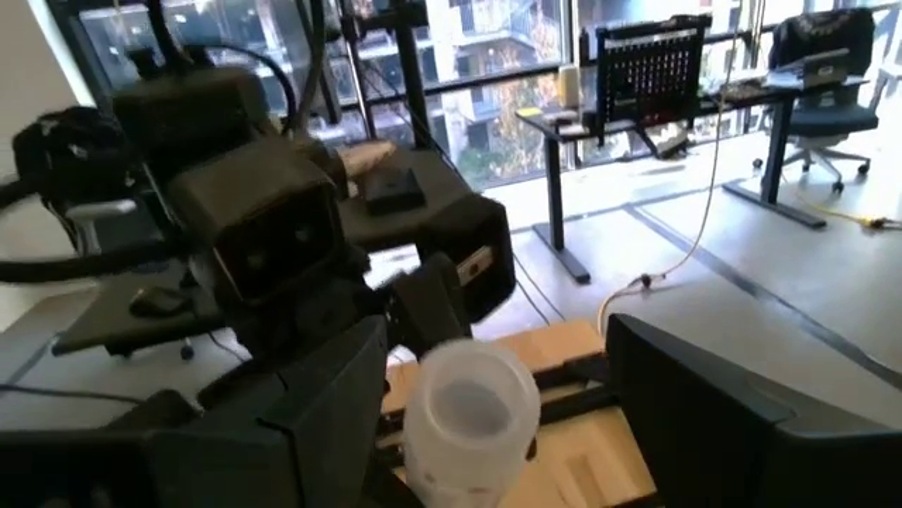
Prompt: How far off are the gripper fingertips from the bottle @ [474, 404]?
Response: 1.0 in

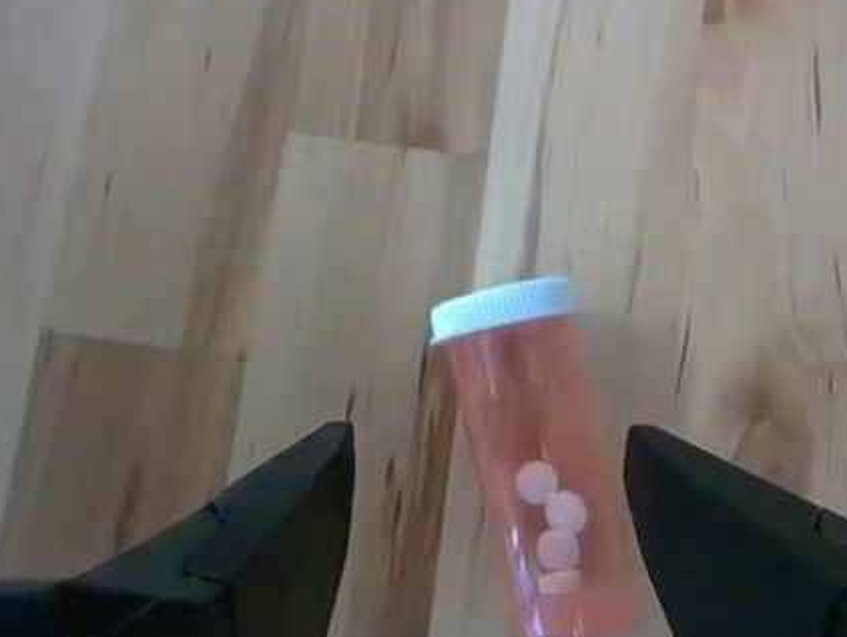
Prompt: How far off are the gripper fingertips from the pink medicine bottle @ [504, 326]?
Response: 1.0 in

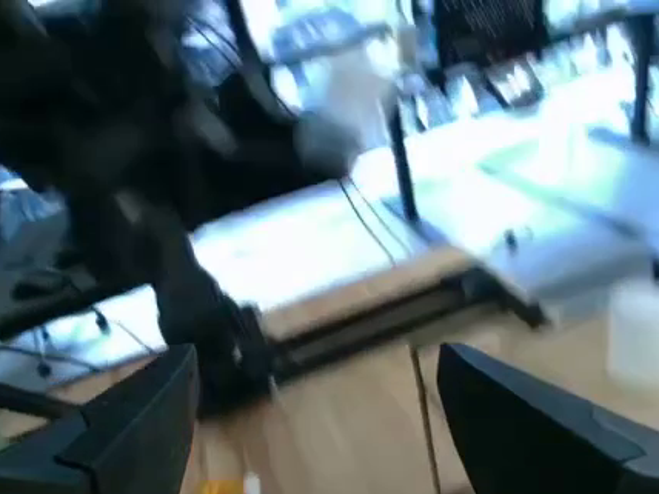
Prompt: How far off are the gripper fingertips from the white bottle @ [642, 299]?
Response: 11.0 in

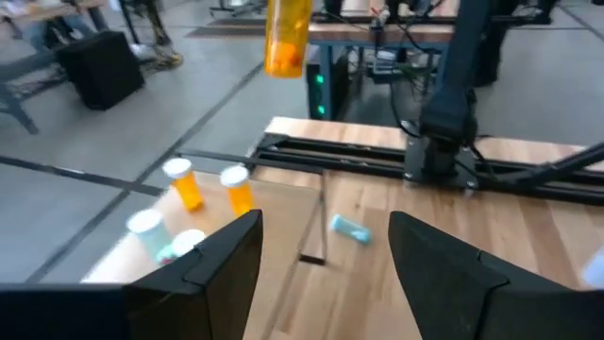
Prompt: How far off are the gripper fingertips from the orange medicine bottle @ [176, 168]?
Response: 10.5 in

